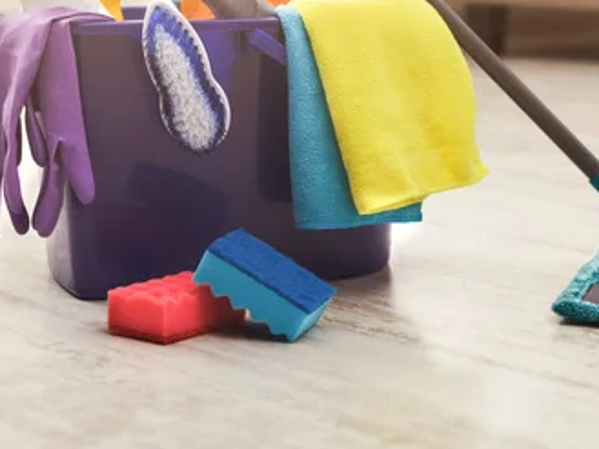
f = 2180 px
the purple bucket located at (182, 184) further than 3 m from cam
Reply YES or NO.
NO.
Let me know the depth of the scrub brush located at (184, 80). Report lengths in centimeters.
Maybe 186.1 cm.
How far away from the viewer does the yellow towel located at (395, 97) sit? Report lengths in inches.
Close to 77.3 in.
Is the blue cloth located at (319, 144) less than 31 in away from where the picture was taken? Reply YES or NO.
NO.
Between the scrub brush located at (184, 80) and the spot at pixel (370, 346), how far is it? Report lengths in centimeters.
About 27.6 cm, straight-line.
